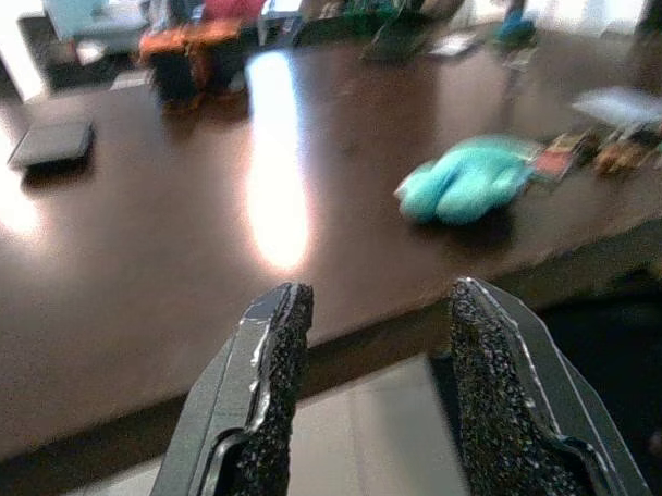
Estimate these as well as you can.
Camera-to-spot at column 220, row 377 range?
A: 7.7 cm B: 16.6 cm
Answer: A
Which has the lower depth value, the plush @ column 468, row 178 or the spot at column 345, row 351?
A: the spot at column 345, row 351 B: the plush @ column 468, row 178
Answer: A
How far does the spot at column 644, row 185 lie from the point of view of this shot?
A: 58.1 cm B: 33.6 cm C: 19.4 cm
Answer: B
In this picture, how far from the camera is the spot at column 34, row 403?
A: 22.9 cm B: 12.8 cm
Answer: A
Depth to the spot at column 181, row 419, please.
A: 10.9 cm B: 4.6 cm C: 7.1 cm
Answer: C
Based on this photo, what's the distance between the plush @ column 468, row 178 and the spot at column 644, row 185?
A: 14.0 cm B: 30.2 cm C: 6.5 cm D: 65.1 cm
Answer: A
